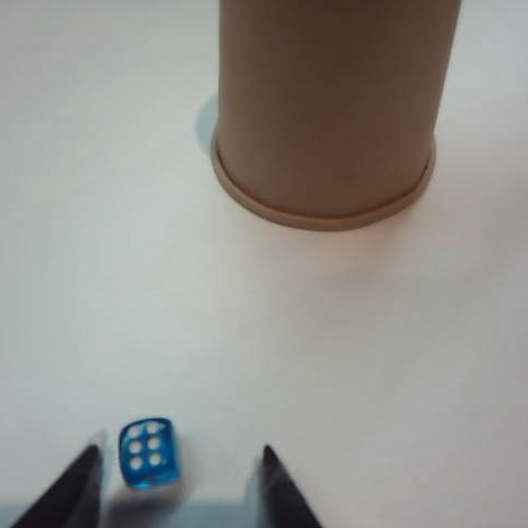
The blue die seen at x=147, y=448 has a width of 12 mm.
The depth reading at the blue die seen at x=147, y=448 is 104 mm.
